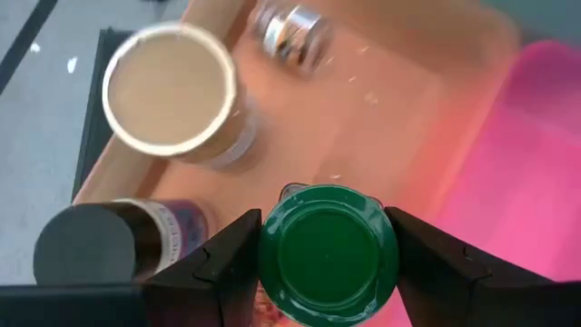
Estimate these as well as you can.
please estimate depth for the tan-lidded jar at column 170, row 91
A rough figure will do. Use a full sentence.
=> In this image, the depth of the tan-lidded jar at column 170, row 91 is roughly 12 centimeters.
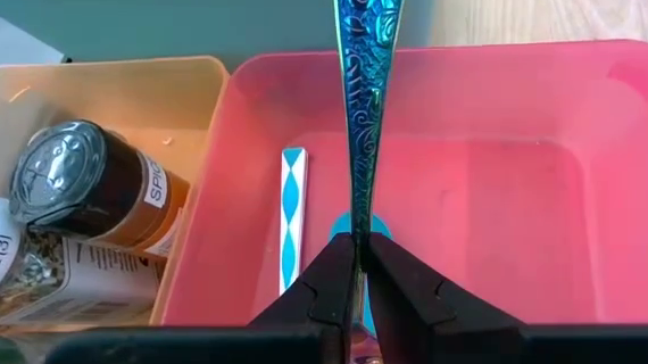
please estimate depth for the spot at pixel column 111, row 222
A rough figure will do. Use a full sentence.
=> In this image, the depth of the spot at pixel column 111, row 222 is roughly 14 centimeters.
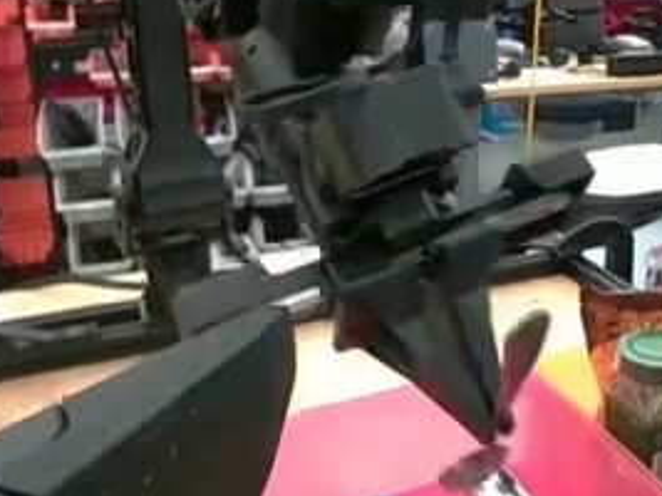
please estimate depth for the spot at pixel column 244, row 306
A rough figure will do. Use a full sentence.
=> In this image, the depth of the spot at pixel column 244, row 306 is roughly 31 centimeters.
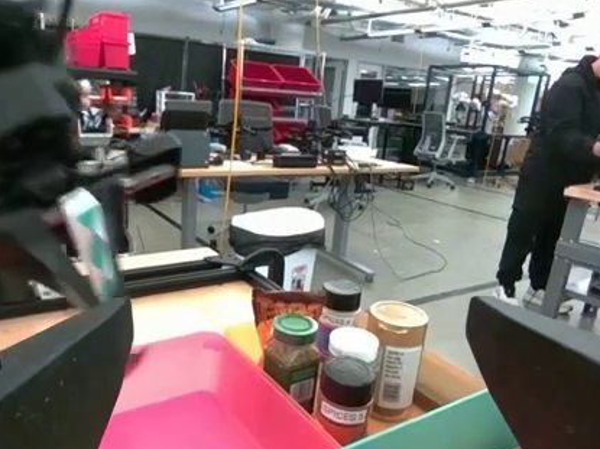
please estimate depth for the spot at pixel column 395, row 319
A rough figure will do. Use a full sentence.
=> In this image, the depth of the spot at pixel column 395, row 319 is roughly 48 centimeters.
